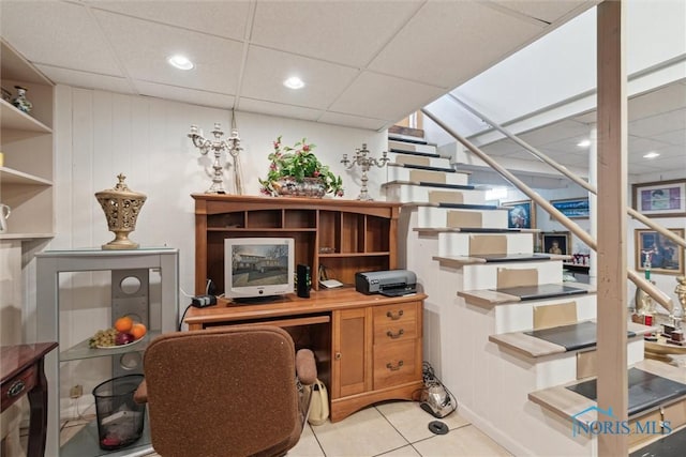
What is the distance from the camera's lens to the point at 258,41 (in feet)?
5.12

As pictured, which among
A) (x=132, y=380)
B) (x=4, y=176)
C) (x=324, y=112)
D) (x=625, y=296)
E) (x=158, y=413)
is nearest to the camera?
(x=158, y=413)

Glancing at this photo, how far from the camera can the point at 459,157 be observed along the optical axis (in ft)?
11.4

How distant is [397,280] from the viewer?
2320 millimetres

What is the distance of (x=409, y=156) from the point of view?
3125 millimetres

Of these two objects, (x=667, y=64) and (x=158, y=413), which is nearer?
(x=158, y=413)

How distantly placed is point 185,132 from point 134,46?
2.45 ft

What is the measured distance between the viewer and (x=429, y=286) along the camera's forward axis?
2371mm

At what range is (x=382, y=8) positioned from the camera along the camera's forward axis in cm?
133

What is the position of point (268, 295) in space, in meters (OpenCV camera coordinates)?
(-0.55, 0.50, 2.12)

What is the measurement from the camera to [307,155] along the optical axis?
7.63ft

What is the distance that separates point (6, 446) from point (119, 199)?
1.53 meters

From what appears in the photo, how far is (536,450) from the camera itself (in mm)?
1581

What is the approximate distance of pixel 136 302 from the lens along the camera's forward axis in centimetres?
209

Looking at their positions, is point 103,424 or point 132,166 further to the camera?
point 132,166

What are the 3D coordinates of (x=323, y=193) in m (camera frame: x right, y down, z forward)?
(-0.16, -0.29, 2.38)

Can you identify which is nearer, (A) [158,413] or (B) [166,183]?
(A) [158,413]

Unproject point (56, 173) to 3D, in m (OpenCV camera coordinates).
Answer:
(-1.96, -0.37, 1.97)

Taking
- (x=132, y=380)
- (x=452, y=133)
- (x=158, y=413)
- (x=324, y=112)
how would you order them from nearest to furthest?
1. (x=158, y=413)
2. (x=132, y=380)
3. (x=324, y=112)
4. (x=452, y=133)

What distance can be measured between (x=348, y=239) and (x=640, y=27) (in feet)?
9.00

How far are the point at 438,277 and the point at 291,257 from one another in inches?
45.8

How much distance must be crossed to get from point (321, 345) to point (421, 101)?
2041 mm

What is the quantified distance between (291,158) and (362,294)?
1220mm
